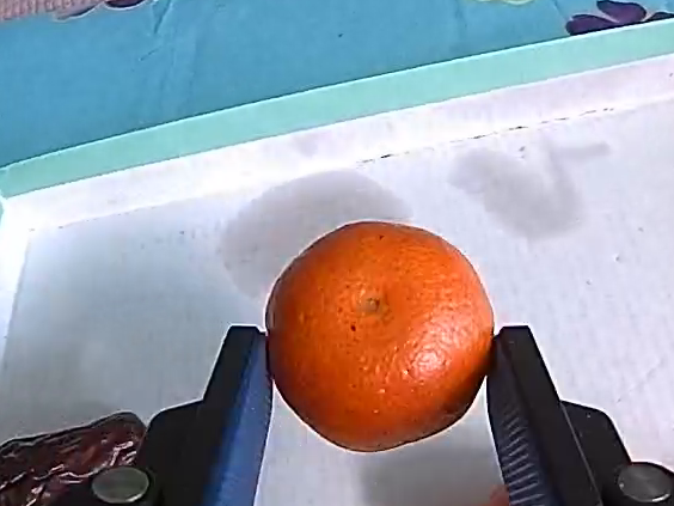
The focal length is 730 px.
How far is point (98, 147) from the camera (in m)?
0.23
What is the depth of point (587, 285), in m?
0.19
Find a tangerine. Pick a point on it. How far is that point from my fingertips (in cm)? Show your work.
Where the fingertips would meet: pixel (377, 360), depth ~ 12.9 cm
Tangerine: pixel (379, 351), depth ~ 10.3 cm
Forward = object depth - fingertip depth = 10.3 - 12.9 = -2.6 cm
Right of the fingertips ~ 0.0 cm
Down from the fingertips ~ -0.9 cm
Straight-line distance = sqrt(forward**2 + right**2 + down**2) = sqrt((-2.6)**2 + 0.0**2 + (-0.9)**2) = 2.8 cm
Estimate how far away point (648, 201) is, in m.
0.21
